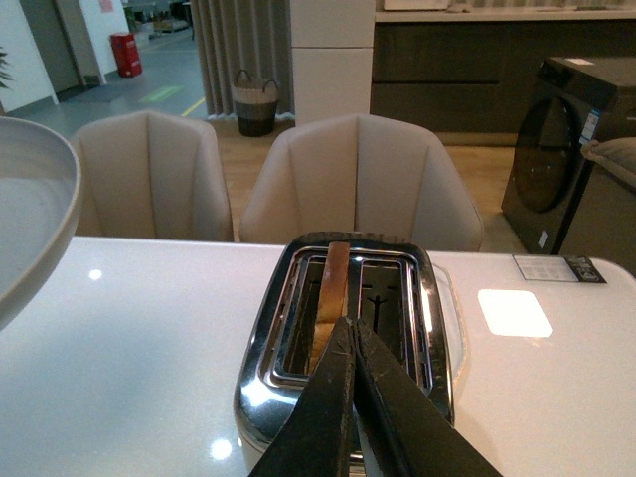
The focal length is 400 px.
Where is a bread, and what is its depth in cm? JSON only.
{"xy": [333, 283], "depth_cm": 31.7}
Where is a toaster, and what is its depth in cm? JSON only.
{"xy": [429, 299], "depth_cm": 34.5}
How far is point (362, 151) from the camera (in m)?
0.89
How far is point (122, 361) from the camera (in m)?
0.53
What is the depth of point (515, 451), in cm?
42.6
